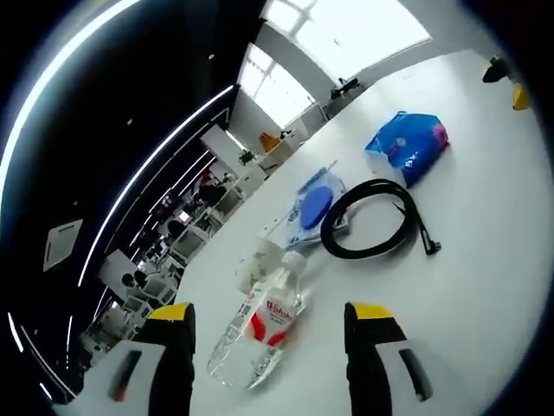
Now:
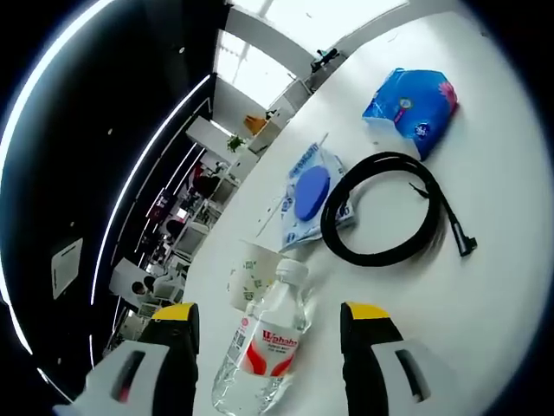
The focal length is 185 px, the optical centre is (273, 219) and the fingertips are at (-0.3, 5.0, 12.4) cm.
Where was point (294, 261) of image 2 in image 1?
[297, 254]
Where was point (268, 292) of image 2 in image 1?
[274, 275]
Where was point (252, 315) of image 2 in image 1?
[258, 290]
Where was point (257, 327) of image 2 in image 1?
[263, 298]
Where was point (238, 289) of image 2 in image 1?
[246, 275]
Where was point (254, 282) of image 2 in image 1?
[260, 270]
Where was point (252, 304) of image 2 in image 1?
[258, 283]
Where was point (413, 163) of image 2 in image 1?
[399, 188]
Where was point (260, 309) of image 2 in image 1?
[266, 286]
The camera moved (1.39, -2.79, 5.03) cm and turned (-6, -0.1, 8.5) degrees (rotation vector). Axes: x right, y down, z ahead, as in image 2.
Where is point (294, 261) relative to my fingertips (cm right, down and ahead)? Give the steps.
In image 1: (297, 254)
Lens distortion: small
With the camera's turn undone = (297, 254) rotated by (6, 0.1, -8.5) degrees = (300, 230)
Shift in y = 230 - 261 = -31 px
Pixels from centre = 230 - 219 = 11 px
Depth = (focal length * move down - pixels from centre * move ahead) / shift = (185 * (-2.79) - 11 * 5.03) / (-31) = (-516.15 - 55.33) / (-31) = -571.48 / (-31) = 18.4 cm
Right of the camera = (x - centre x) * depth / focal length = (294 - 273) * 18.4 / 185 = 2.1 cm
Down from the camera = (y - centre y) * depth / focal length = (261 - 219) * 18.4 / 185 = 4.2 cm
From the fingertips = (right, down, depth) - fingertips = (2.1, 4.2, 18.4) - (-0.3, 5.0, 12.4) = (2.4, -0.8, 6.0) cm
Between the fingers? no
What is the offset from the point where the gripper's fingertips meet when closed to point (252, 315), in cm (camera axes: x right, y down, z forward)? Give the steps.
In image 1: (258, 290)
Lens distortion: too large to triangulate
Depth by eye: about 15.0 cm
Right of the camera: about -1.9 cm
Down from the camera: about 8.6 cm
From the fingertips = (right, down, depth) - fingertips = (-1.9, 8.6, 15.0) - (-0.3, 5.0, 12.4) = (-1.6, 3.6, 2.6) cm
Between the fingers? no
